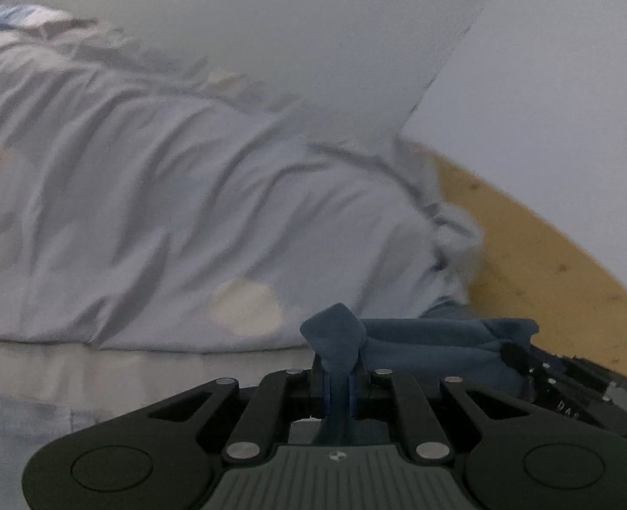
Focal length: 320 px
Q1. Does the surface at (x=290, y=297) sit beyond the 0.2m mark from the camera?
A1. Yes

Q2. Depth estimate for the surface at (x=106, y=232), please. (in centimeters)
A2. About 33.4cm

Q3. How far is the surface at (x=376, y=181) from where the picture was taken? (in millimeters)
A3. About 637mm

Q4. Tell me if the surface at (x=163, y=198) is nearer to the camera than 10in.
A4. No

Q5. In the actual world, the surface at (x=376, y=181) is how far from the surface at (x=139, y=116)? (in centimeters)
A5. About 46.2cm

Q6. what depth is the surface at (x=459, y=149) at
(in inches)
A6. About 36.5in

